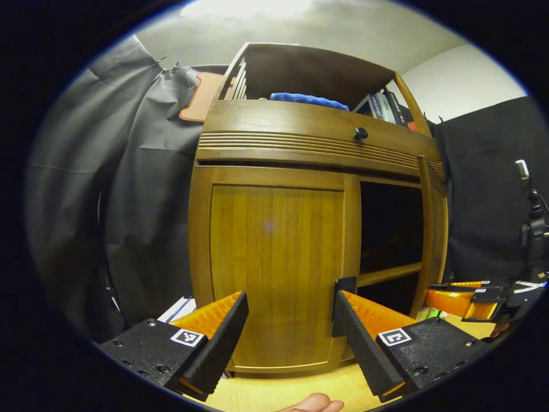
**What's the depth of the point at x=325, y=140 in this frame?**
280 millimetres.

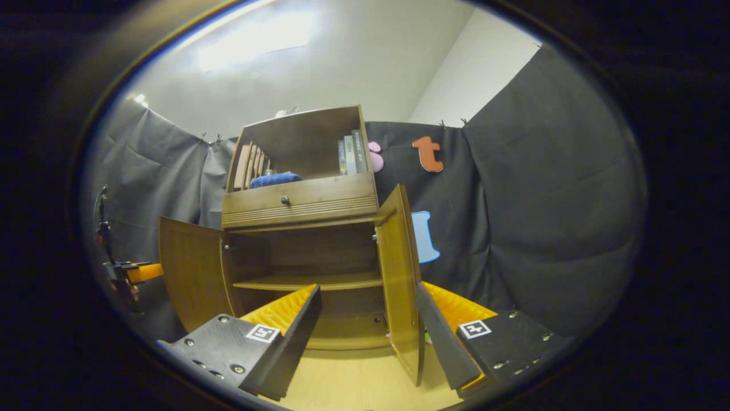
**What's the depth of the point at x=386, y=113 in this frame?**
2384 millimetres.

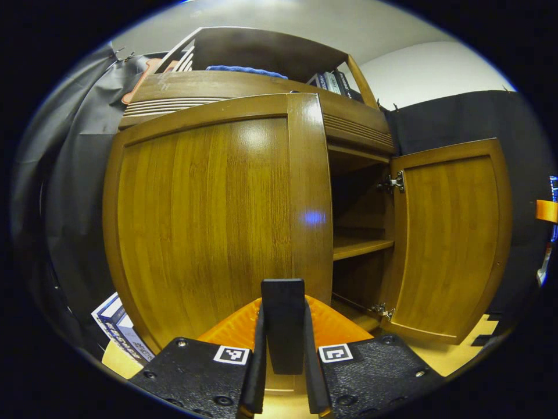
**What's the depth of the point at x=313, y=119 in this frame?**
162 millimetres.

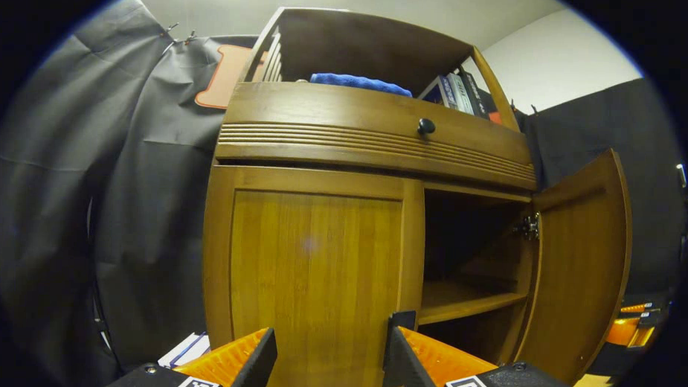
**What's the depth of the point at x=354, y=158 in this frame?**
287 millimetres.

